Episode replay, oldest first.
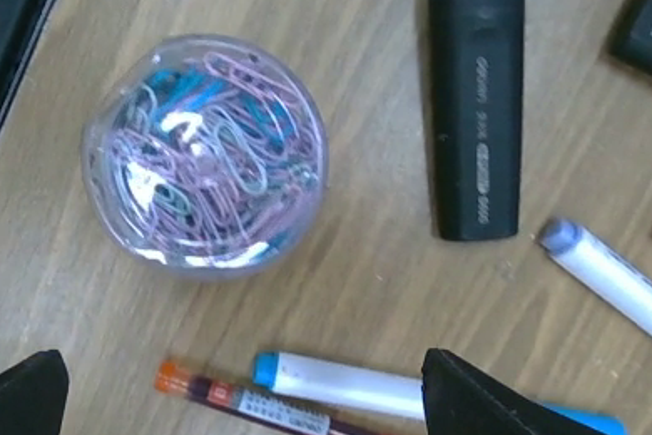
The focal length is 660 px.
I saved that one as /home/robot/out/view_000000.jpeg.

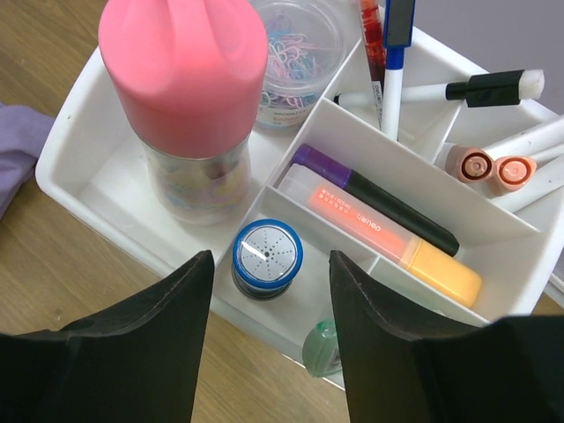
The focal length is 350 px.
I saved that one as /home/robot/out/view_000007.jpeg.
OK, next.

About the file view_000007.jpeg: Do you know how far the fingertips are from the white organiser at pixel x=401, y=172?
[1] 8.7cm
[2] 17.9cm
[1] 8.7cm

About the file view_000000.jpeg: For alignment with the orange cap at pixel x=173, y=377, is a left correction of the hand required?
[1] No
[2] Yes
[2] Yes

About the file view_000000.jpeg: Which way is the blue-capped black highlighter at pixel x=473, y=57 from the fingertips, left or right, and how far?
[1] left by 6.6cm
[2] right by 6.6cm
[2] right by 6.6cm

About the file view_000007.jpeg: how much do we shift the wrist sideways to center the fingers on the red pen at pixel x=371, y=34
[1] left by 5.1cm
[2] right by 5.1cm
[2] right by 5.1cm

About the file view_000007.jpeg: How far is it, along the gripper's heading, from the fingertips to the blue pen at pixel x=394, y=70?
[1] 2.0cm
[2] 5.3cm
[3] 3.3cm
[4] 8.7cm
[4] 8.7cm

